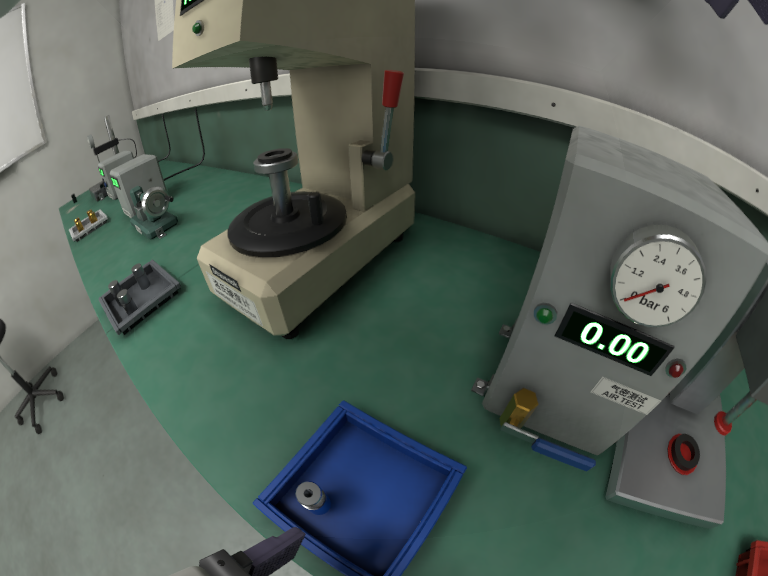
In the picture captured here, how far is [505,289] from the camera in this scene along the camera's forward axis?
1.709ft

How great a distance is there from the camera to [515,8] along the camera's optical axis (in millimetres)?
365

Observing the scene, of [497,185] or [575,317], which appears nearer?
[575,317]

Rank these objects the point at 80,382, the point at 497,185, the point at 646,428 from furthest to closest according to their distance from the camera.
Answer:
1. the point at 80,382
2. the point at 497,185
3. the point at 646,428

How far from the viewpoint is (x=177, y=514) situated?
2.652ft

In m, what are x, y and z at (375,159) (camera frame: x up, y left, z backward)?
(0.181, 0.012, -0.425)

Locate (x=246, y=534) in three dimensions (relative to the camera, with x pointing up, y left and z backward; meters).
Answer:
(-0.851, 0.475, -0.802)

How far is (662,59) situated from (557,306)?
1.619 ft

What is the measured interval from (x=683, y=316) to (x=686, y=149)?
0.40 m

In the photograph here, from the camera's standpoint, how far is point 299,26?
252 mm

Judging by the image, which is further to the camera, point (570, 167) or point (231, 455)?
point (231, 455)

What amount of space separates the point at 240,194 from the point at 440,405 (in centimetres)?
82.1

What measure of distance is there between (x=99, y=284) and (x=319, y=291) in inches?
23.46

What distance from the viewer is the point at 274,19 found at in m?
0.23

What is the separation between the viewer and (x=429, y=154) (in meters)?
0.64

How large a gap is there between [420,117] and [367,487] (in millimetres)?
645

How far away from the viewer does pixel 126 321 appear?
42.9 centimetres

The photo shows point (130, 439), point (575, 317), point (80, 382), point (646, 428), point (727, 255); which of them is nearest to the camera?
point (727, 255)

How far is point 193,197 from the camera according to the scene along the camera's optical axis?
0.88 metres

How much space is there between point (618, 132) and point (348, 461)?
0.60 meters

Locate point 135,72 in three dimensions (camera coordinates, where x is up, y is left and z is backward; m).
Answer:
(1.206, 1.390, -1.109)

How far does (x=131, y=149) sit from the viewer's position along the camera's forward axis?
1.43 metres

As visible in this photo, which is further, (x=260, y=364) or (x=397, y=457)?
(x=260, y=364)
